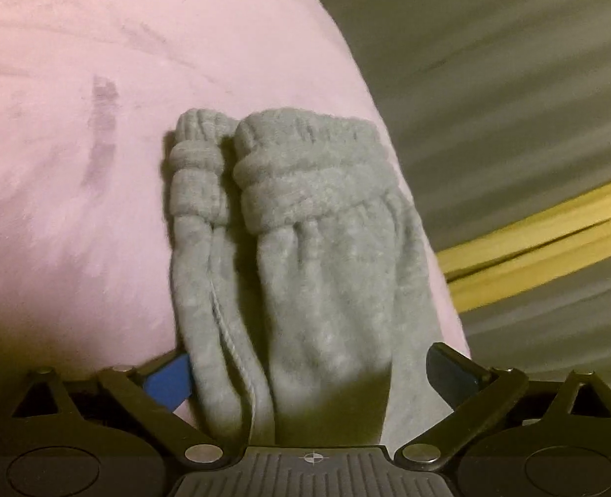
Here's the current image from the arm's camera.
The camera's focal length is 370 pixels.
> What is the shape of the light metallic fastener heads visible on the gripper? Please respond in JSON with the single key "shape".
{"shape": "round"}
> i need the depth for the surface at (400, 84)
106.3 cm
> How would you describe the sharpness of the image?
Somewhat soft and grainy.
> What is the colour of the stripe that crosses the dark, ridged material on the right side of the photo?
The stripe is yellow.
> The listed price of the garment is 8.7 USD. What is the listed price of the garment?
8.7 USD
